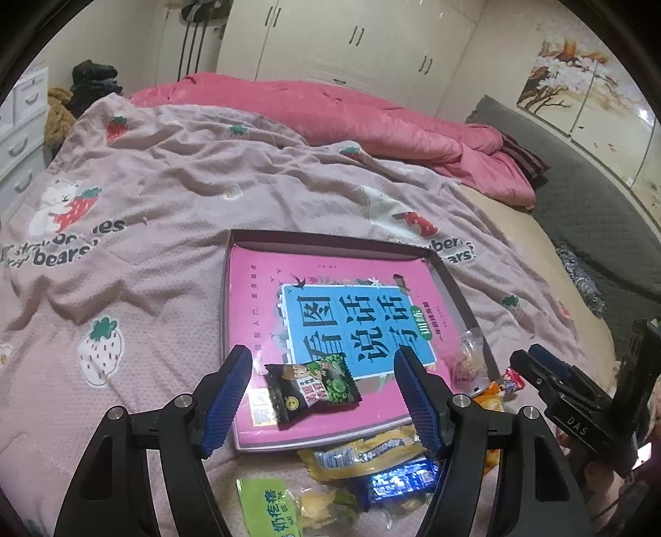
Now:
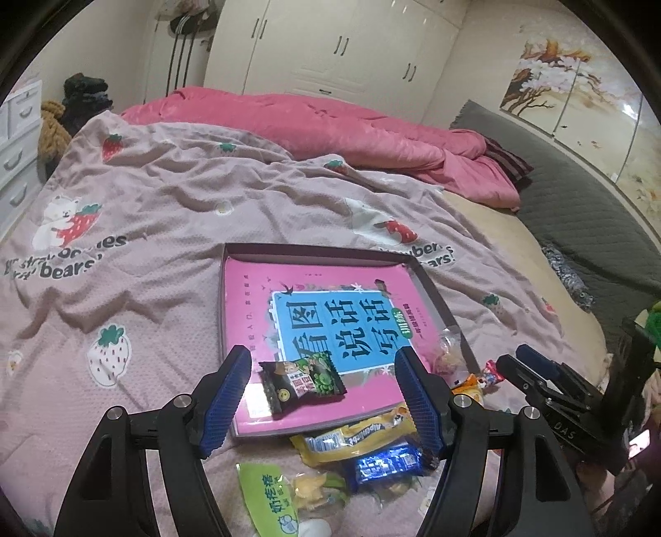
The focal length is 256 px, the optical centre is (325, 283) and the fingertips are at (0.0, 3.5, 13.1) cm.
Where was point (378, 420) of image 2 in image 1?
[396, 434]
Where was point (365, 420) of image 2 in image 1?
[382, 433]
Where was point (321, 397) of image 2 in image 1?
[334, 405]
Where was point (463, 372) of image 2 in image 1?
[484, 379]
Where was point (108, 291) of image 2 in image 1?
[102, 280]
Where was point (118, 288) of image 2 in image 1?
[112, 277]
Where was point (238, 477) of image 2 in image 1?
[238, 492]
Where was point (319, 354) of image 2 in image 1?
[333, 356]
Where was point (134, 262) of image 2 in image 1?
[131, 249]
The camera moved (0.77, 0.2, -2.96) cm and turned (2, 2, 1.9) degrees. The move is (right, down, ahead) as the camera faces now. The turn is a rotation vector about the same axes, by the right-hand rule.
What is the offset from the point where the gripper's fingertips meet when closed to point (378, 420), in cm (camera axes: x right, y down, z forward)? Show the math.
In image 1: (396, 434)
Lens distortion: too large to triangulate
Estimated depth ≈ 19.4 cm
Right of the camera ≈ 4.5 cm
Down from the camera ≈ 11.8 cm
Offset = (right, down, depth) − fingertips = (4.5, 11.8, 19.4) − (0.0, 3.5, 13.1) = (4.5, 8.3, 6.3) cm
Between the fingers? no
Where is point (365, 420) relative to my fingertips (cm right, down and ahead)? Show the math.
In image 1: (382, 433)
Lens distortion: too large to triangulate
Estimated depth ≈ 19.9 cm
Right of the camera ≈ 3.5 cm
Down from the camera ≈ 12.0 cm
Offset = (right, down, depth) − fingertips = (3.5, 12.0, 19.9) − (0.0, 3.5, 13.1) = (3.5, 8.5, 6.8) cm
Between the fingers? no
